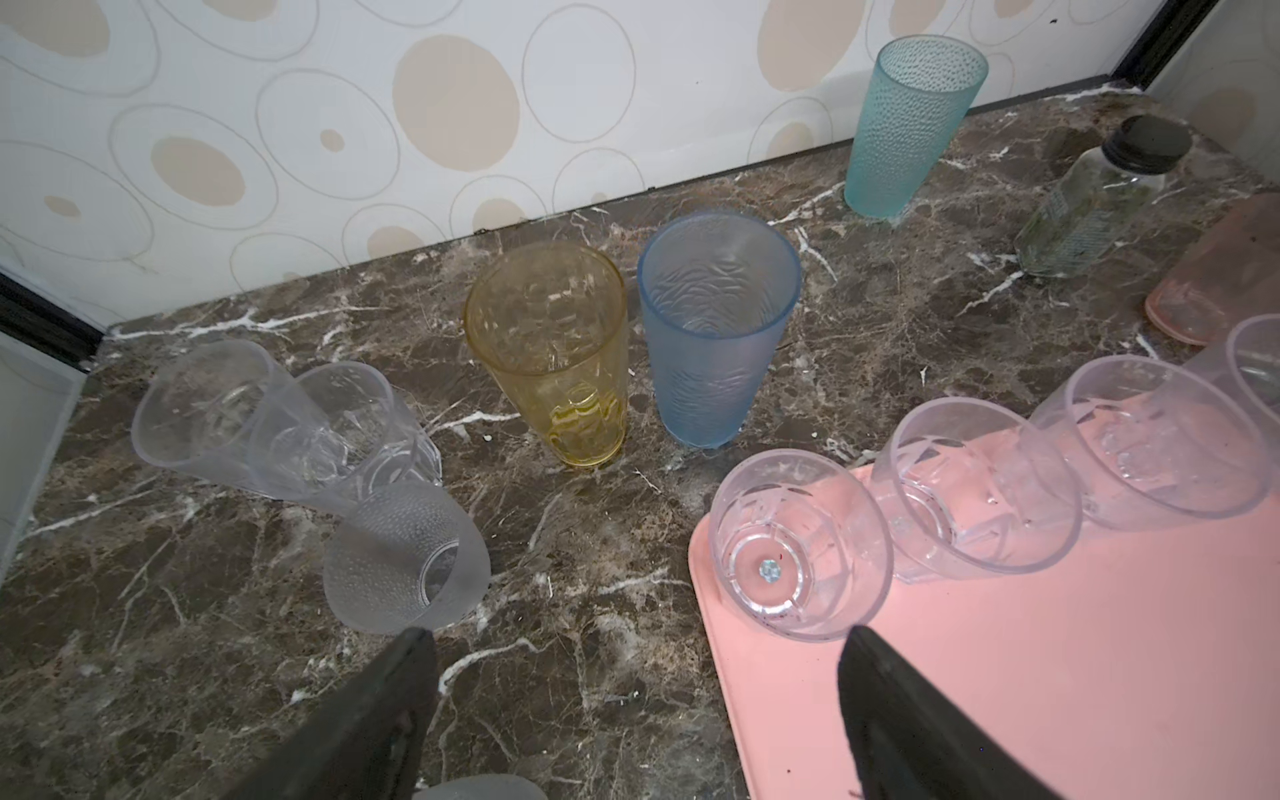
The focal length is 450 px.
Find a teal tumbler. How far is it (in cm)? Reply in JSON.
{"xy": [931, 71], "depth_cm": 36.9}
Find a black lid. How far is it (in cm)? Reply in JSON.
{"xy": [1149, 143], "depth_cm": 29.9}
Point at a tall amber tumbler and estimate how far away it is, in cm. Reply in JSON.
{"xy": [553, 379], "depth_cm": 21.4}
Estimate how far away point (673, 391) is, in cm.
27.1
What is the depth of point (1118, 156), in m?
0.31
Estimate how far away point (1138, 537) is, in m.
0.28
